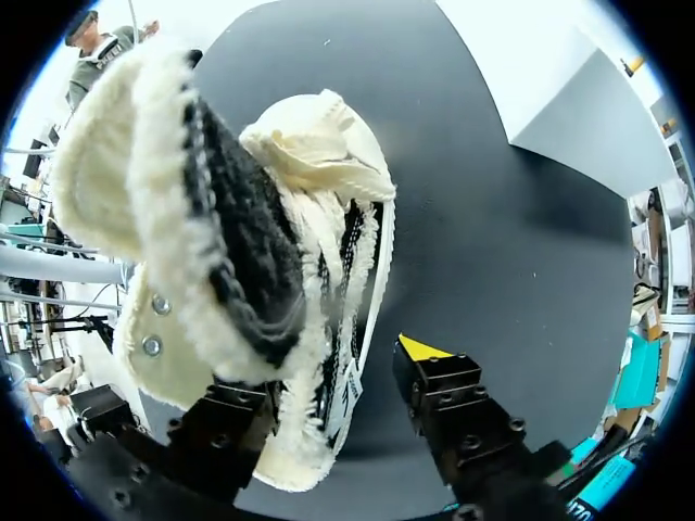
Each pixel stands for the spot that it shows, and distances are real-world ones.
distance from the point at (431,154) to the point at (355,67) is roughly 12.1 cm
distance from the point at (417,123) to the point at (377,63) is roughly 9.0 cm
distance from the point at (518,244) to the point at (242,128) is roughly 25.2 cm
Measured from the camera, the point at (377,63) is 16.5 cm away.
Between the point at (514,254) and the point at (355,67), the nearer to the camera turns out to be the point at (514,254).
